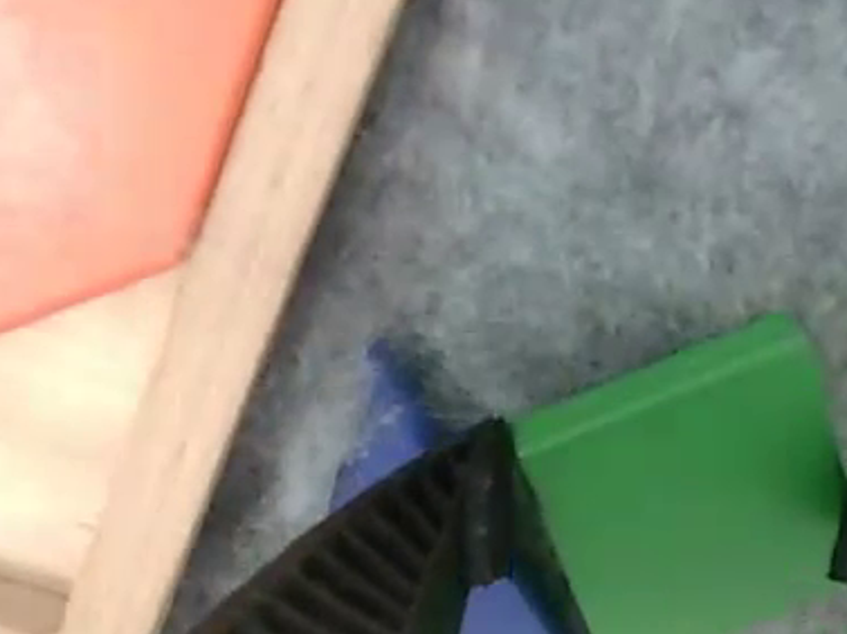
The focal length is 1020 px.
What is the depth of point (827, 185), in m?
0.12
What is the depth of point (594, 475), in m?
0.11
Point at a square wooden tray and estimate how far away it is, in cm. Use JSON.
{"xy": [32, 475], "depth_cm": 12.3}
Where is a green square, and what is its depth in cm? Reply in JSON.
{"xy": [686, 477], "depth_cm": 11.4}
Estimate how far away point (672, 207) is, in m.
0.12
